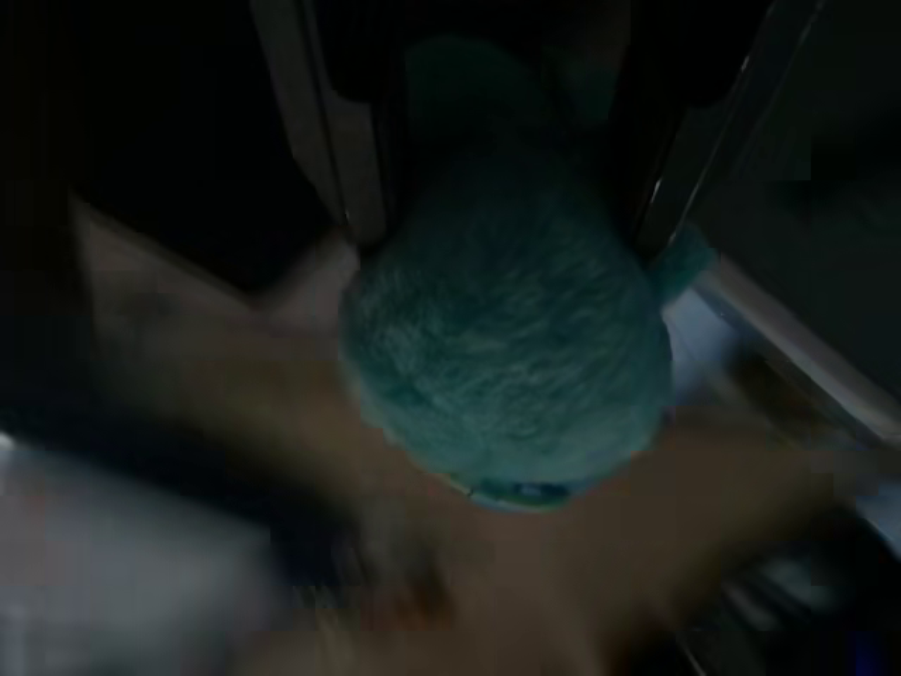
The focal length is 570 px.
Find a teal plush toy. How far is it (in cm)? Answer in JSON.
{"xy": [504, 341], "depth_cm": 7.5}
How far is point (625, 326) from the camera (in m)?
0.080
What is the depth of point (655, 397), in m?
0.088
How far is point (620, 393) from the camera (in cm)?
8.2
